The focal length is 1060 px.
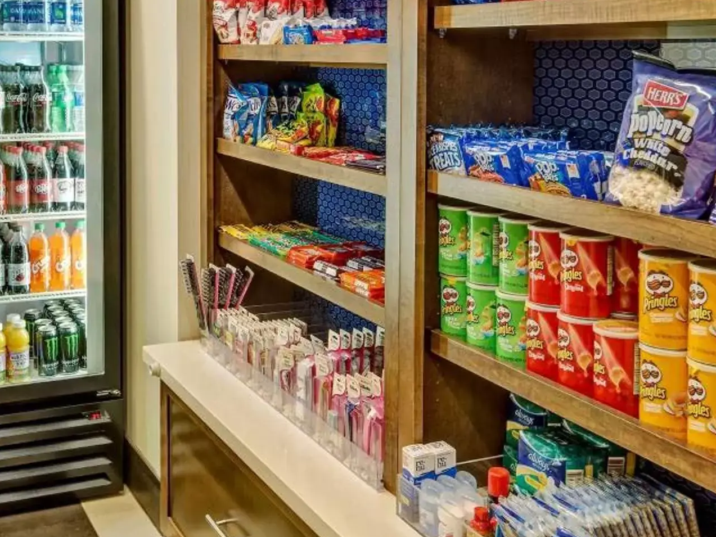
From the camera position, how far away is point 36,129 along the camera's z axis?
387 cm

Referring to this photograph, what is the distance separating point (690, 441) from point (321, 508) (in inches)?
34.9

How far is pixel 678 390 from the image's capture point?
67.7 inches

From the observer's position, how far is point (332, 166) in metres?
2.64

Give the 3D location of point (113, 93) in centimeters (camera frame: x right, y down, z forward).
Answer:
(-89, -64, 377)

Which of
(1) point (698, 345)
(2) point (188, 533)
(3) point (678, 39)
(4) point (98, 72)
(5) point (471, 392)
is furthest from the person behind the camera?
(4) point (98, 72)

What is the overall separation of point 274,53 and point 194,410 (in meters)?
1.04

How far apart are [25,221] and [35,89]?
50cm

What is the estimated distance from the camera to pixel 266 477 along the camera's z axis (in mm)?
2512

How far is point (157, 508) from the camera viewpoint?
377cm

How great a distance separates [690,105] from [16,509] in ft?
9.95

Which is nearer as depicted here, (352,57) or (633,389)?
(633,389)

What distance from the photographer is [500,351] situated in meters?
2.11

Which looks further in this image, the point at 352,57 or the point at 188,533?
the point at 188,533

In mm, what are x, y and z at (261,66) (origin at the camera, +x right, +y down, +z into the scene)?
(-316, -656, 3377)

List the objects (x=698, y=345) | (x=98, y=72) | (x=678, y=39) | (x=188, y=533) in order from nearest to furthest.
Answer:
(x=698, y=345) → (x=678, y=39) → (x=188, y=533) → (x=98, y=72)

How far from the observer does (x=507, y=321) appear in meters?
2.09

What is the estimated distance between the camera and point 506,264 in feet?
6.82

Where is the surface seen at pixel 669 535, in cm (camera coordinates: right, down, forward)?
(53, 46, 190)

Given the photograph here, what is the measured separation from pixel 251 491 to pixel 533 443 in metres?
0.85

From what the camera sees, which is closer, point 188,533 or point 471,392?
point 471,392

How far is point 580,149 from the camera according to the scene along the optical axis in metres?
2.15

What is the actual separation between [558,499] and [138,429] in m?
2.32
